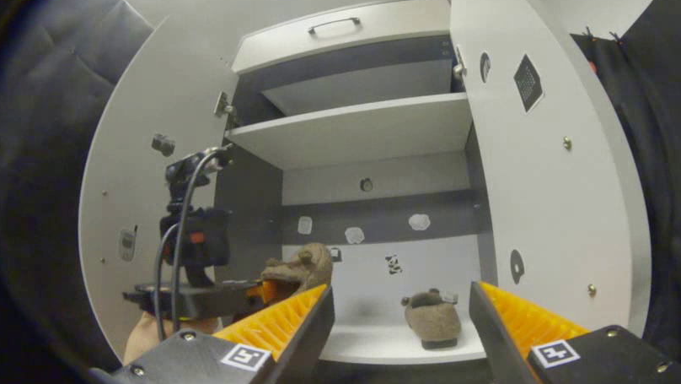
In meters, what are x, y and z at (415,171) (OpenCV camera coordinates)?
(0.179, -0.054, 0.624)

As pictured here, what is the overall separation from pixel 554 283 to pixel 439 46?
0.512m

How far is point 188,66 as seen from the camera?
38.8 cm

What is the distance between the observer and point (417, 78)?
0.562 meters

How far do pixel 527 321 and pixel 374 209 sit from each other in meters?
0.554

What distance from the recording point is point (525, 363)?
0.186ft

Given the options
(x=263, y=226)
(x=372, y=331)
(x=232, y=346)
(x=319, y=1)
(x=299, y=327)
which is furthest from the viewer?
(x=319, y=1)

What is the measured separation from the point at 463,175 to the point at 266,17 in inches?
72.94

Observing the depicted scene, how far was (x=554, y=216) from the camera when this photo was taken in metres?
0.138

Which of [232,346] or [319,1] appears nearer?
[232,346]

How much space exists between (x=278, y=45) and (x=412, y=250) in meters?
0.609

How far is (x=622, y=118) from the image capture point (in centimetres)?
45.8

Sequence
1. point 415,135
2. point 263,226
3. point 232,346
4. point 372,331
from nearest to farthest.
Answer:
point 232,346
point 372,331
point 415,135
point 263,226

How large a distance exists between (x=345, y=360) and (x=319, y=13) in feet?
2.566

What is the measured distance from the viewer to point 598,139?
0.081 meters

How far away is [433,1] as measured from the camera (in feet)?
1.408

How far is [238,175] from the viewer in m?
0.556

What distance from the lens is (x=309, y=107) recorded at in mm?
720

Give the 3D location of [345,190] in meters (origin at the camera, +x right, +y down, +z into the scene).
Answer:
(0.011, -0.004, 0.672)

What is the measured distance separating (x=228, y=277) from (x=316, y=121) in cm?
37.7

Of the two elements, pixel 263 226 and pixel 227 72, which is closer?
pixel 227 72

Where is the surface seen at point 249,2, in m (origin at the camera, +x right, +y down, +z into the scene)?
(-0.739, -1.431, 1.366)

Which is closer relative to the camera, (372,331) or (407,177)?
(372,331)
